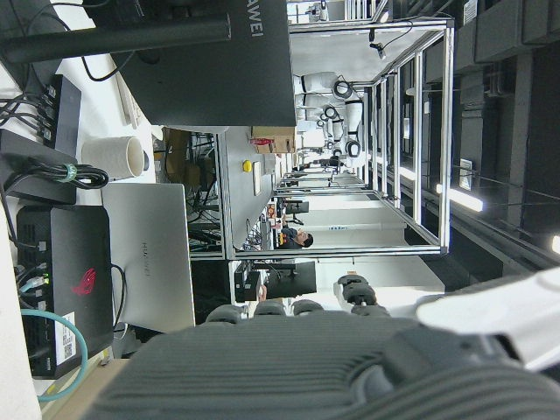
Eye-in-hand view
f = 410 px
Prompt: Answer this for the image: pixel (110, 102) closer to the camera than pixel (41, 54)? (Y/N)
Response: N.

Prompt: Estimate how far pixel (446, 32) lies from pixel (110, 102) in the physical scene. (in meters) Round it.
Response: Close to 1.51 meters.

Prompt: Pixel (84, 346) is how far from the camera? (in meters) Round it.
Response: Maybe 0.63 meters.

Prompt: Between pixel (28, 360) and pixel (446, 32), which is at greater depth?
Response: Pixel (446, 32) is farther.

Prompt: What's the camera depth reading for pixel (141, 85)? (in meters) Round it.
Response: Roughly 0.79 meters.

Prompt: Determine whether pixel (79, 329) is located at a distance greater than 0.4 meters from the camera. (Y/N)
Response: Y.

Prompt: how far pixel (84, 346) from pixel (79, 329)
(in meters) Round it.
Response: The distance is about 0.06 meters.

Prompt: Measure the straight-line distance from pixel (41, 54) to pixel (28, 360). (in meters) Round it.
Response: ~0.43 meters

